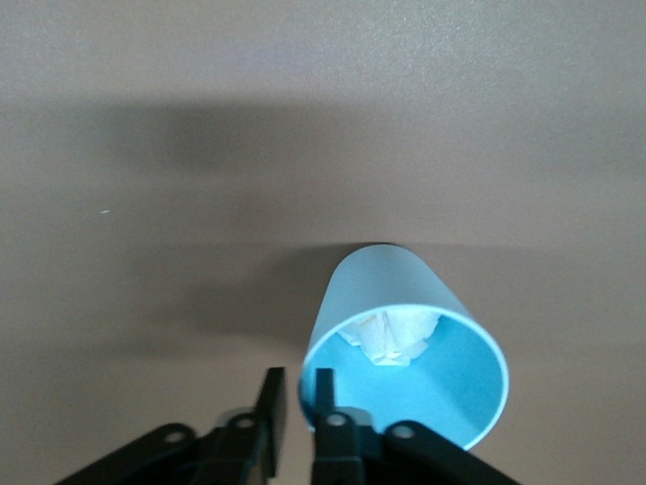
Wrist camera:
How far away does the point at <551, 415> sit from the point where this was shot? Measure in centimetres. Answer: The camera is separated from the point at <551, 415> by 25 centimeters.
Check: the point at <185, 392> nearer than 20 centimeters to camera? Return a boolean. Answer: False
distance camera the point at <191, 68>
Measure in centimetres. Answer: The distance from the camera to the point at <191, 68> is 18 centimeters.
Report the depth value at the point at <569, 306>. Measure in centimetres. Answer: The range from the camera to the point at <569, 306> is 22 centimeters.
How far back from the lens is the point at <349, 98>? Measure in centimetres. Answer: From the look of it, the point at <349, 98> is 19 centimeters from the camera.
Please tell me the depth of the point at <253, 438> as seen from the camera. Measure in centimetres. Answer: The range from the camera to the point at <253, 438> is 11 centimeters.
